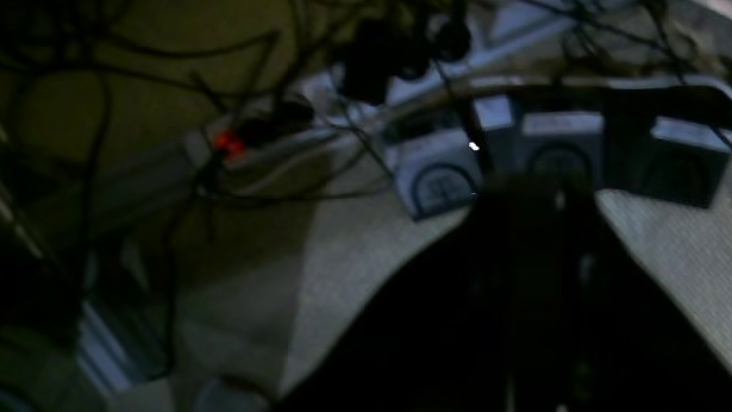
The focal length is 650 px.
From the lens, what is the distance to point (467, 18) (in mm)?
613

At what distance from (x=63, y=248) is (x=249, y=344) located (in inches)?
8.92

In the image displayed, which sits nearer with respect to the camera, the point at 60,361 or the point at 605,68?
the point at 605,68

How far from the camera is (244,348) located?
0.811m

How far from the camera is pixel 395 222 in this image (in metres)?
0.708

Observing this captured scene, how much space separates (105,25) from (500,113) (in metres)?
0.399

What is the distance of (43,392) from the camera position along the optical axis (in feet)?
2.959

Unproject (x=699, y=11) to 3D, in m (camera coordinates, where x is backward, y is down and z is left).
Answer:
(-0.560, -0.184, -0.306)

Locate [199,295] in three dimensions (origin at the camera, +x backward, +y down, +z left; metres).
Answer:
(-0.803, 0.105, 0.182)

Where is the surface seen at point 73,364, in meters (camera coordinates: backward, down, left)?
(-0.877, 0.195, 0.341)

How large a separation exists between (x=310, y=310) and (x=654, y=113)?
43.6 centimetres

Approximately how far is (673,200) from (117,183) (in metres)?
0.587

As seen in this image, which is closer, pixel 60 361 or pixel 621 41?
pixel 621 41

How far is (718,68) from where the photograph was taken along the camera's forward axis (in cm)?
57.0

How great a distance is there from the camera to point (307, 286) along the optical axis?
76.3 cm

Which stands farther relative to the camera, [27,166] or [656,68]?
[27,166]

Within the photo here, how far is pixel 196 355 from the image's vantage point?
32.71 inches

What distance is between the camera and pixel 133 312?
0.831m

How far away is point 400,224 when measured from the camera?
2.322ft

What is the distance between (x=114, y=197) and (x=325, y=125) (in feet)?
0.880

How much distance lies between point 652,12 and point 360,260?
396mm
